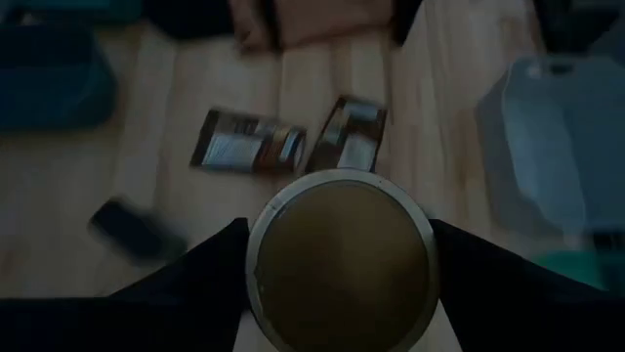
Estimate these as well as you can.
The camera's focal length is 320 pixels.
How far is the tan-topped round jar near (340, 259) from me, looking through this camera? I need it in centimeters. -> 9 centimeters.
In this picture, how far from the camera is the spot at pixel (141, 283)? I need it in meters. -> 0.06 meters.
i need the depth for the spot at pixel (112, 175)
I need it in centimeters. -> 36 centimeters.
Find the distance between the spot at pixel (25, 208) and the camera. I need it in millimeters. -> 342 millimeters.
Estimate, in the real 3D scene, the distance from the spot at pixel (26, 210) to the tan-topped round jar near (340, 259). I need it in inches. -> 16 inches.
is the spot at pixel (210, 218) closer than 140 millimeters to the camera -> No.
